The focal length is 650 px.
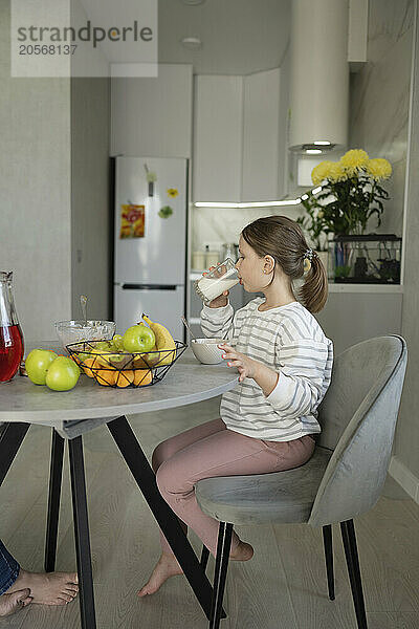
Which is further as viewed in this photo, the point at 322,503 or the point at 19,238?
the point at 19,238

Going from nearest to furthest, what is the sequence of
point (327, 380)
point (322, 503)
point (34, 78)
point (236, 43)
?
point (322, 503), point (327, 380), point (34, 78), point (236, 43)

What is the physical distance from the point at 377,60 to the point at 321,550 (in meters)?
2.70

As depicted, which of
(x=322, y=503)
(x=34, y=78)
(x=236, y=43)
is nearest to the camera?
(x=322, y=503)

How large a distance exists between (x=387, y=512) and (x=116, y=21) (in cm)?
373

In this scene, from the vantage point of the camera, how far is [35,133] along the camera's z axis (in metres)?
4.04

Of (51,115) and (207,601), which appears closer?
(207,601)

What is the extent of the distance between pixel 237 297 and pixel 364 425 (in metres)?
3.91

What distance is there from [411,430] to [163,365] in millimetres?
1673

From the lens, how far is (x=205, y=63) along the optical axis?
17.7ft

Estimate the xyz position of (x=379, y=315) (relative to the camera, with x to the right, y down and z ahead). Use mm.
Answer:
(774, 2, 2965)

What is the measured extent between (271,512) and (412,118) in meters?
1.99

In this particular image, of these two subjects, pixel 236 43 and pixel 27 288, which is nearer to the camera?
pixel 27 288

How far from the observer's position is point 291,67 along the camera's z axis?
4.06 metres

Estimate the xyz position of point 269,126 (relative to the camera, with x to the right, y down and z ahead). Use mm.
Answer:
(513, -1602, 5555)

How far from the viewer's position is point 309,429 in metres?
1.70

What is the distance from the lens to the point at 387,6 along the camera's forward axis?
135 inches

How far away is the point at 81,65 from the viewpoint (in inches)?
172

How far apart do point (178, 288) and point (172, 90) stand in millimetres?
1706

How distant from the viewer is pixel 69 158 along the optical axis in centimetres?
407

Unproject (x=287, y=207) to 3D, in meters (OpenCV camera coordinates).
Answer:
(0.69, -0.95, 5.79)

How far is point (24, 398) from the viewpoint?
130 centimetres

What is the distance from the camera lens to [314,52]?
385 cm
